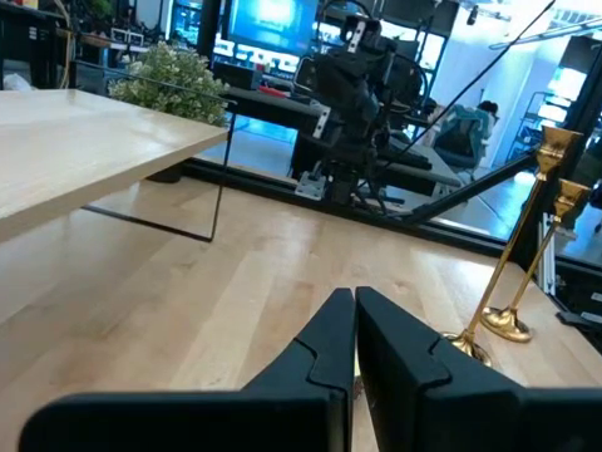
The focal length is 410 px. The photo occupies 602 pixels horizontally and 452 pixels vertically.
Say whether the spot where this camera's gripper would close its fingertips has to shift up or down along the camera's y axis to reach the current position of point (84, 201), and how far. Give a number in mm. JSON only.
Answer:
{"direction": "up", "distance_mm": 34}

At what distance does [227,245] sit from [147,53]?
0.334m

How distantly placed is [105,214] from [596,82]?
77.3 centimetres

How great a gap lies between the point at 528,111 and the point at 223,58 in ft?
8.842

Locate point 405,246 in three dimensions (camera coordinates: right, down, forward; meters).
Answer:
(0.177, 0.035, 0.682)

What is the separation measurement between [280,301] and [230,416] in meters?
0.406

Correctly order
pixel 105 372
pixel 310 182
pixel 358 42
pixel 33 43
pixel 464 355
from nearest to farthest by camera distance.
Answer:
pixel 464 355, pixel 105 372, pixel 358 42, pixel 310 182, pixel 33 43

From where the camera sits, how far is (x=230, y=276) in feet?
1.508

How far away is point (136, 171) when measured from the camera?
28.1 cm

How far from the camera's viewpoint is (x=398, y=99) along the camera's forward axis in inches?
27.26

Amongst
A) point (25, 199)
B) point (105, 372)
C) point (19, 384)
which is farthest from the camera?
point (105, 372)

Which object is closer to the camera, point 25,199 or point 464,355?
point 464,355

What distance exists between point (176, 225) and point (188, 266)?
113mm

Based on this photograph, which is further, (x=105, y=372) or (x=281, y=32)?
(x=281, y=32)

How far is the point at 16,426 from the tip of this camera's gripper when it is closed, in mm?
247

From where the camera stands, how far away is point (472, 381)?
5.8 centimetres

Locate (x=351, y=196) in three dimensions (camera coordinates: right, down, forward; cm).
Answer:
(9.5, -5.5, 75.8)

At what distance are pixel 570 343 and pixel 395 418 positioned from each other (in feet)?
1.807

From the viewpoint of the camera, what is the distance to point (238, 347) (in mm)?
354

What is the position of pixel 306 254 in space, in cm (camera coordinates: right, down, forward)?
(0.8, 3.9, 56.4)

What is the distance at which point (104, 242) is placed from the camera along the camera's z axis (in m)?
0.465

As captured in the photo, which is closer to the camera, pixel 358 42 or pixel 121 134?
pixel 121 134

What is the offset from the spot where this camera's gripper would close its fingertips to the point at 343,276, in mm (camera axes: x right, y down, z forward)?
(41, 46, 419)

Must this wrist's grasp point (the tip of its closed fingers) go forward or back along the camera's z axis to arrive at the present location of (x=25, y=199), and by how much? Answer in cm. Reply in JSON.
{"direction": "forward", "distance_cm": 8.5}

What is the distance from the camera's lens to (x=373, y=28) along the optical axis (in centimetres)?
56.6

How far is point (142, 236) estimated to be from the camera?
49.8cm

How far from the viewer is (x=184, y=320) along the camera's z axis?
370 mm
